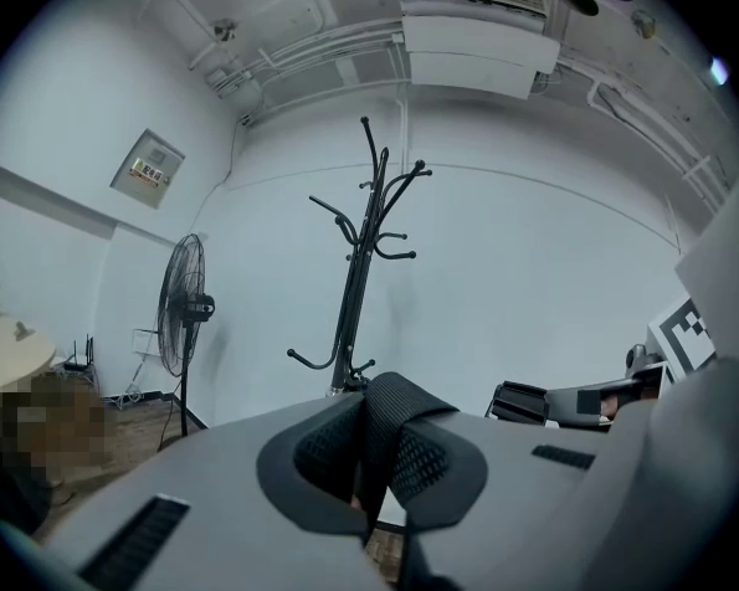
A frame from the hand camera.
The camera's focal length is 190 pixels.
the surface at (517, 241) depth value - 83 cm
camera-nearest of the surface at (297, 162) and the surface at (504, 183) - the surface at (504, 183)
the surface at (425, 384) → the surface at (517, 241) length - 87 cm
